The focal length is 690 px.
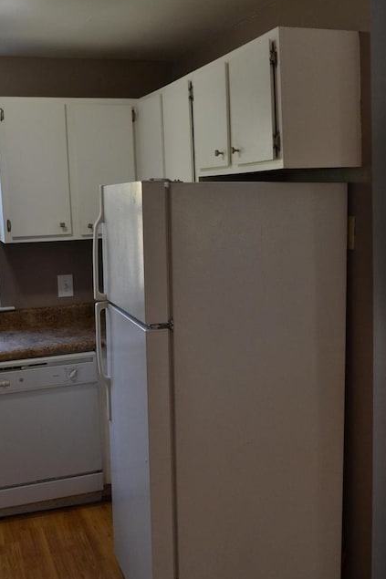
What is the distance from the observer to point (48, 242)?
155 inches

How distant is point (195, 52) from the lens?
3.74 meters

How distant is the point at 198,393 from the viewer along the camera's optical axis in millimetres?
2344

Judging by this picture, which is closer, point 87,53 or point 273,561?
point 273,561

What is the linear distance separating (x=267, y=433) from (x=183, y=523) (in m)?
0.42

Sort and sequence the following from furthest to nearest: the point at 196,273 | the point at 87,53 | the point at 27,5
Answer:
the point at 87,53 → the point at 27,5 → the point at 196,273

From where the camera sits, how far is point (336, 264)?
245cm

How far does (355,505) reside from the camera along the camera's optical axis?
2.58 m

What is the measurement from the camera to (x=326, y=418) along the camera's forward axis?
2.51m

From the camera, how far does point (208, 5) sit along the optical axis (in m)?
2.91

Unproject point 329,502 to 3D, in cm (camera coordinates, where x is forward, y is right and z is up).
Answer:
(256, 50, -79)

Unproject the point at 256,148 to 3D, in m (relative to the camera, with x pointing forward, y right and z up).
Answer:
(2.45, 0.23, 0.50)

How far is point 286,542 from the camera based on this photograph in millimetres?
2513

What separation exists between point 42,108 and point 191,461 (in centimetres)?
212

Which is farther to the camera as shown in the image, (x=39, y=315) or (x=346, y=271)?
(x=39, y=315)

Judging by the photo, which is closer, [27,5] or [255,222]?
[255,222]

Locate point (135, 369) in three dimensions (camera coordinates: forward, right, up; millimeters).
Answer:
(2434, -201, -281)

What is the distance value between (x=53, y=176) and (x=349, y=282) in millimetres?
1833

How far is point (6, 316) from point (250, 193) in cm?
209

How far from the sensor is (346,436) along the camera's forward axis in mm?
2601

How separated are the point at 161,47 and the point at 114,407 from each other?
200 centimetres

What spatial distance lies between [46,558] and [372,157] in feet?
7.23

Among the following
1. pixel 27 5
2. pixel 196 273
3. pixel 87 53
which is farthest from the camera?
pixel 87 53
